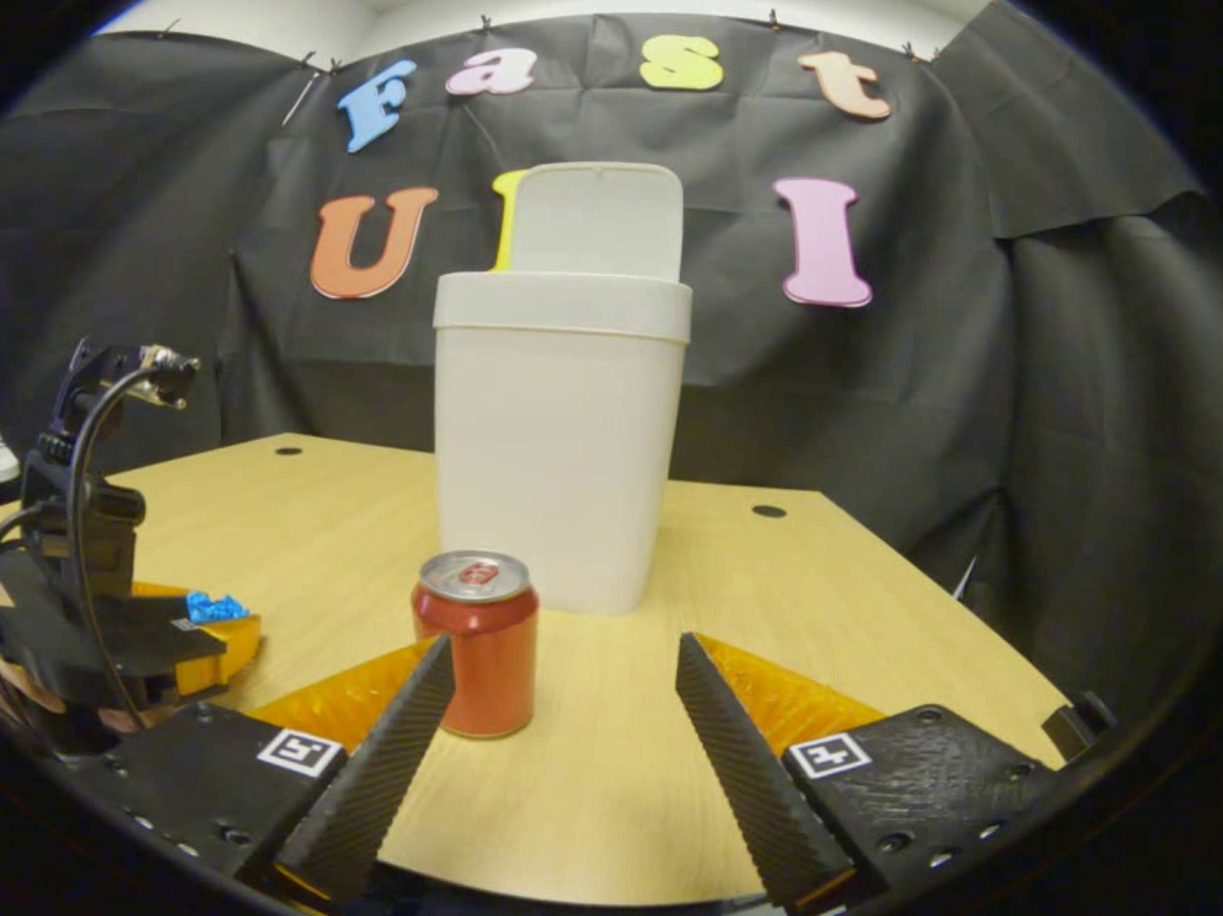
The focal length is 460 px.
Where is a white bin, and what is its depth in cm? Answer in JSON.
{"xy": [558, 370], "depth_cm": 32.5}
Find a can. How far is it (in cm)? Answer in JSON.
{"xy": [474, 595], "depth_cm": 20.3}
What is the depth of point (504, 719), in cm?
21.1
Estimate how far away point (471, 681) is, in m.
0.199
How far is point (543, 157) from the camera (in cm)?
79.1
